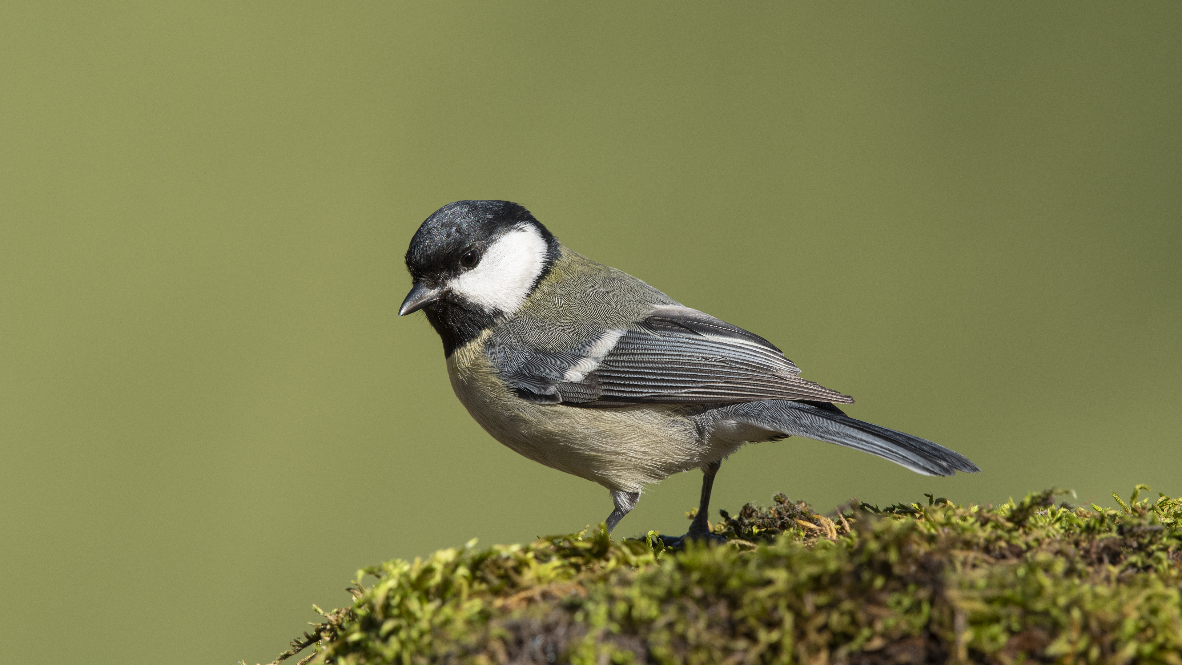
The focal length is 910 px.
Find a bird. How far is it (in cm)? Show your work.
Pixel: (611, 366)
Edge pixels: (408, 266), (975, 470)
Span in pixels = √((975 − 408)² + (470 − 266)²) = 603 px
True span ≈ 13.0 cm
Depth = focal length × true span / span in pixels = 910 × 13.0 / 603 = 19.6 cm
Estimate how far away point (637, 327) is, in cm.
20.2
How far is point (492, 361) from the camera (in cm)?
20.1
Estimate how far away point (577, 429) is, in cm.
19.2
